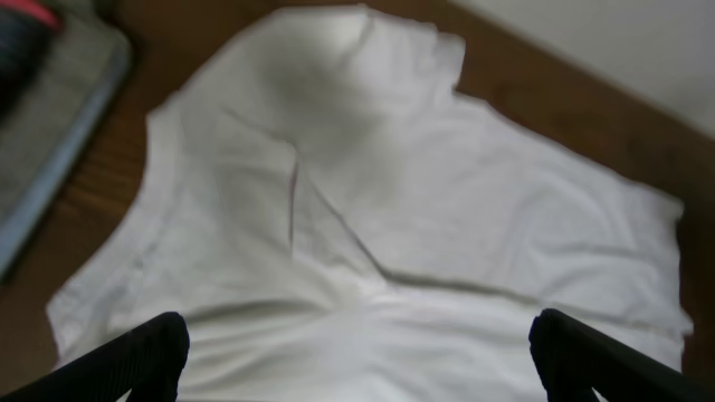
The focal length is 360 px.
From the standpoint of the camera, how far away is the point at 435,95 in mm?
387

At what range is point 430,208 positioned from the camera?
1.190 ft

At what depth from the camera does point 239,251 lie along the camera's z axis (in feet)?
0.954

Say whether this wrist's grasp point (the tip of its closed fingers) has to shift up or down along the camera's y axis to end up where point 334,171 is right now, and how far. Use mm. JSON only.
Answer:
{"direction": "up", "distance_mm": 61}

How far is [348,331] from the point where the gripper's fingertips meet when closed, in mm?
230

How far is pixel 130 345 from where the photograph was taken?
0.073m

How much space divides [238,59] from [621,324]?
0.522m

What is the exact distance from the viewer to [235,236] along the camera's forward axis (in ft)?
0.957

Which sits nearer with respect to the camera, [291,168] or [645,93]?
[291,168]

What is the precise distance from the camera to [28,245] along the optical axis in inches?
9.50

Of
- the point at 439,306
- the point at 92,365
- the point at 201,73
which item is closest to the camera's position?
the point at 92,365

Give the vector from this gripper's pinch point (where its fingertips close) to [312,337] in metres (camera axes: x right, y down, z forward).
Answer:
(-0.039, 0.079, 0.204)

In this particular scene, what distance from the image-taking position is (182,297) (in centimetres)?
27.0

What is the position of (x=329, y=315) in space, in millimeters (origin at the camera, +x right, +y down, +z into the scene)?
(-27, 96, 308)

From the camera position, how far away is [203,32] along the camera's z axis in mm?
314

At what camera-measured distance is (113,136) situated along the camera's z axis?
27.2cm

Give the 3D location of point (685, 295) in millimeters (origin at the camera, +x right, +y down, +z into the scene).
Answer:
(450, 130, 497)

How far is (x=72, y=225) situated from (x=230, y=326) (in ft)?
0.436

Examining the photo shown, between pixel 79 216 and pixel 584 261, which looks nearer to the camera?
pixel 79 216

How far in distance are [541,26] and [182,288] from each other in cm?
51.3

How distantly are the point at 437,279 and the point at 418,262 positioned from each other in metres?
0.026

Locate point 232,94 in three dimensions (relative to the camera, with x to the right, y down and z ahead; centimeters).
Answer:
(-11.1, -9.3, 31.3)

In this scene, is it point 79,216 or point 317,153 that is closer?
point 79,216

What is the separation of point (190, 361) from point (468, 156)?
0.320 m

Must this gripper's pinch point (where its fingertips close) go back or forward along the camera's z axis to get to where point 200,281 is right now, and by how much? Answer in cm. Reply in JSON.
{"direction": "forward", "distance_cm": 18.1}

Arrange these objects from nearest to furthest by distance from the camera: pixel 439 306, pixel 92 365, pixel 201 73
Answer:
1. pixel 92 365
2. pixel 201 73
3. pixel 439 306

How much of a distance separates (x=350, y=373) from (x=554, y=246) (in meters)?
0.277
